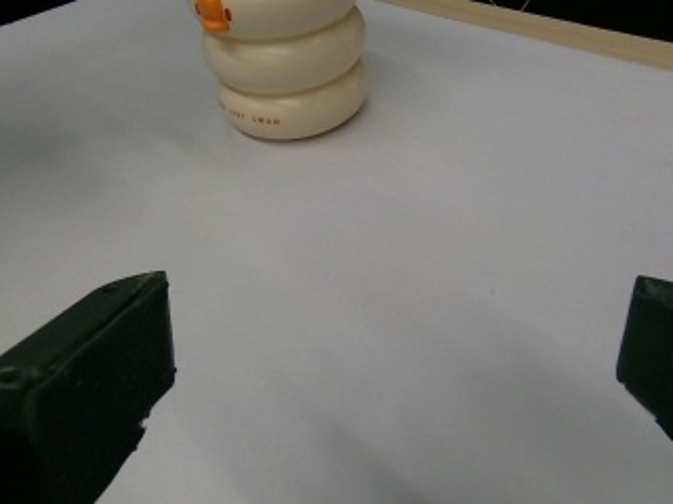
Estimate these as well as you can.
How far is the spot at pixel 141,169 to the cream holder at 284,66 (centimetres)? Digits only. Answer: 11.6
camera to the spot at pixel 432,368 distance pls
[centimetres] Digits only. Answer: 18.3
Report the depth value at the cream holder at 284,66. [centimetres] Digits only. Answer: 25.8
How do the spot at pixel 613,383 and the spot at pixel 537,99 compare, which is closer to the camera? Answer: spot at pixel 613,383
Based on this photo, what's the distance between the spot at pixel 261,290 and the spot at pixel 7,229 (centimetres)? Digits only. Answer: 16.9
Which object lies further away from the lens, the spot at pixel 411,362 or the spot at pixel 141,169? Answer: spot at pixel 141,169
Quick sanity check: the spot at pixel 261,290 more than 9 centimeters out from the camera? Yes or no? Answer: yes
